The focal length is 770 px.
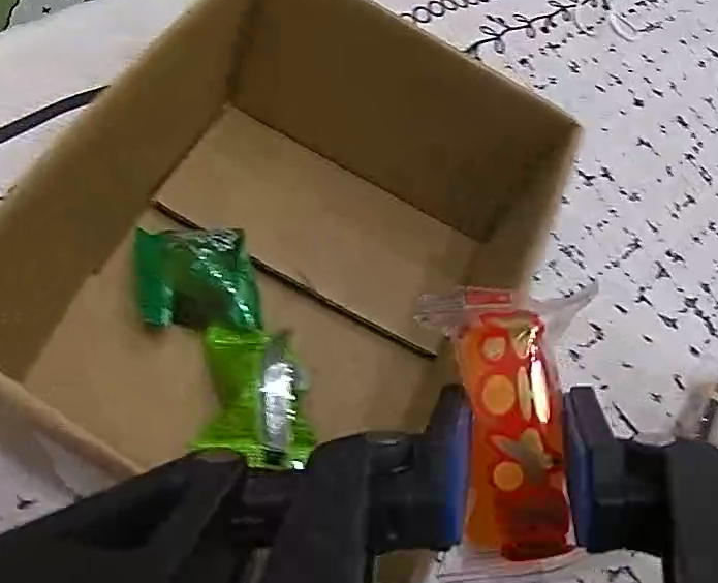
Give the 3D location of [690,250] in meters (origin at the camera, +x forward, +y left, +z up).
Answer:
(0.407, -0.187, 0.022)

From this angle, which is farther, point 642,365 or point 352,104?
point 642,365

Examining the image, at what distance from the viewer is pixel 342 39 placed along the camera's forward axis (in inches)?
12.23

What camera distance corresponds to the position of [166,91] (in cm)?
28.4

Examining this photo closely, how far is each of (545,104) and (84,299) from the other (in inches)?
7.94

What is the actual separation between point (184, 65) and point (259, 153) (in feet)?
0.249

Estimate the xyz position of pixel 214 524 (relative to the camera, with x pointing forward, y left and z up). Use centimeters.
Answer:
(8.6, 1.7, -2.7)

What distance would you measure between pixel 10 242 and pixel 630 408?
28.1cm

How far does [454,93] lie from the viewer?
306 mm

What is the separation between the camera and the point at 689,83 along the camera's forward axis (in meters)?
0.467

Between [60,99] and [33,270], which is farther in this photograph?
[60,99]

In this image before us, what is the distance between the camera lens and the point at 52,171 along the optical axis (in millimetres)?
227

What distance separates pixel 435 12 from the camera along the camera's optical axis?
0.427 m

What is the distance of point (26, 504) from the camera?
0.270 meters

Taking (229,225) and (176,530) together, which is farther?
(229,225)

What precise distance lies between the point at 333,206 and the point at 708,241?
0.222m

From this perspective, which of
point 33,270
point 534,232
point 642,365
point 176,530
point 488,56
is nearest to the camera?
point 176,530

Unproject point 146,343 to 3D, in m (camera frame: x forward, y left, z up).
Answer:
(0.300, 0.086, -0.022)

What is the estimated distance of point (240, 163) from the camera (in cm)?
35.2

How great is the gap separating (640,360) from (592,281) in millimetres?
48

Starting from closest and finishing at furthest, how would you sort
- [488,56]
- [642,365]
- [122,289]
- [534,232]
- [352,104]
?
1. [534,232]
2. [122,289]
3. [352,104]
4. [642,365]
5. [488,56]

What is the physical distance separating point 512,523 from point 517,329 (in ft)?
0.119

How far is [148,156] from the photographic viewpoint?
0.991 ft
